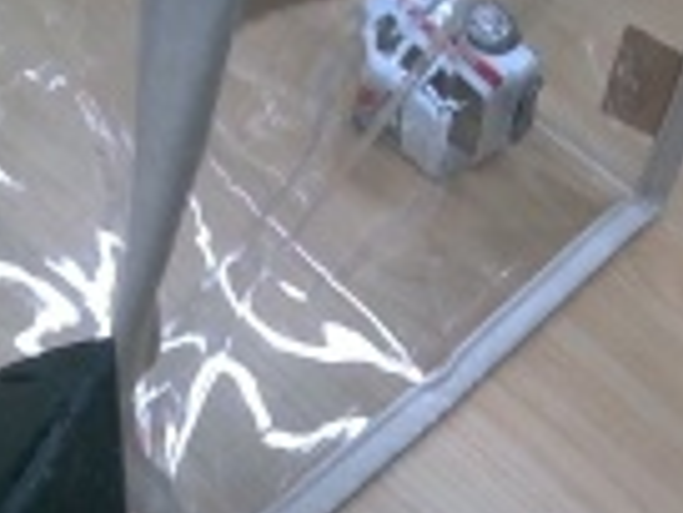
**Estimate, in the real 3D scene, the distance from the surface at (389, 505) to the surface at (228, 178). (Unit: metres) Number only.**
0.105

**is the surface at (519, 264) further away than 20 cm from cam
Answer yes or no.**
yes

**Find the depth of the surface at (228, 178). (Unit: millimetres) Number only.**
309

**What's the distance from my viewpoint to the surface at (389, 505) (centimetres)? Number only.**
25.7

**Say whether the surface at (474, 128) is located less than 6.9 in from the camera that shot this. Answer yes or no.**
no

